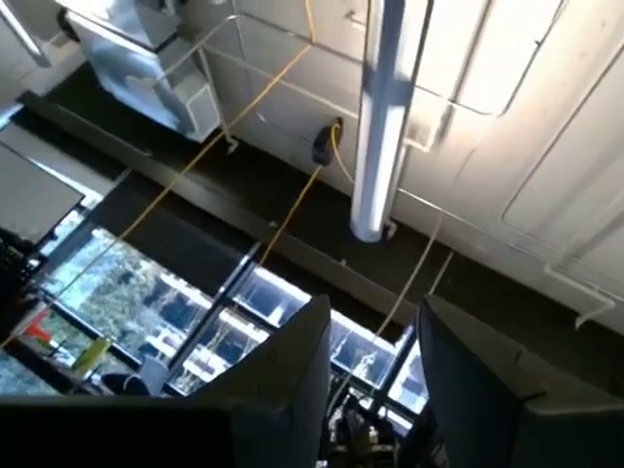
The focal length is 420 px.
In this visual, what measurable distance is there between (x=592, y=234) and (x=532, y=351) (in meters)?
1.097

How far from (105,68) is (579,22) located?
11.245ft

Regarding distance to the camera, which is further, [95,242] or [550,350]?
[95,242]

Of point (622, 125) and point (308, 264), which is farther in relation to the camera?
point (308, 264)

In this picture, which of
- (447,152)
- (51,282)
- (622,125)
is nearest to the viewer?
(622,125)

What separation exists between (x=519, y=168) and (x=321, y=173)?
1712mm

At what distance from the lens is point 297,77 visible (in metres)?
3.050

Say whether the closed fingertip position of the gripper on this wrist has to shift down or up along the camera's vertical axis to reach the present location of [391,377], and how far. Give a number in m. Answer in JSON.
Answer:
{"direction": "down", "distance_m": 1.176}

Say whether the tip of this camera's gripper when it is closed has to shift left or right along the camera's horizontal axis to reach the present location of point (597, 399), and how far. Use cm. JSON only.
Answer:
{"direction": "right", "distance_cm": 2.4}

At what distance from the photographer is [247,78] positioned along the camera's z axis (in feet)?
10.968

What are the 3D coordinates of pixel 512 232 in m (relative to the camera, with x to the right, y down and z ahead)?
(1.570, -0.015, 3.200)

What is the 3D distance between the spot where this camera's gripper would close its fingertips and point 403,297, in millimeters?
3630

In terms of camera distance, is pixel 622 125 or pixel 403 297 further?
pixel 403 297

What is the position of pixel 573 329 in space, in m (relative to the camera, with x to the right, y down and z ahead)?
(2.192, 0.800, 3.377)

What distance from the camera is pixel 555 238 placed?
3.028 metres

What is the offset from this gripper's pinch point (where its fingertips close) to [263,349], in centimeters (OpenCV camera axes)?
(-2.4, -0.1, -3.6)

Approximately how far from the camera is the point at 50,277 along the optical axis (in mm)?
3667

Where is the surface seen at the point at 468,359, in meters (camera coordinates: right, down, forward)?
(0.028, 0.022, 0.072)

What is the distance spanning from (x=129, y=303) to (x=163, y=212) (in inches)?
33.63

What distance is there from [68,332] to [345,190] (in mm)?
2635

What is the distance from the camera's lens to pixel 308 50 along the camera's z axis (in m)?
2.776

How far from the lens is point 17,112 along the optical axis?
4080mm

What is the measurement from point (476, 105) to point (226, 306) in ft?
8.361

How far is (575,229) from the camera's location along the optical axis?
286.8cm

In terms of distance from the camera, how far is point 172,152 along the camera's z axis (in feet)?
13.205

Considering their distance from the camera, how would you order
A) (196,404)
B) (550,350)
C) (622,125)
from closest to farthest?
(196,404)
(622,125)
(550,350)

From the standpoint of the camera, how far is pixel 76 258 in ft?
12.258
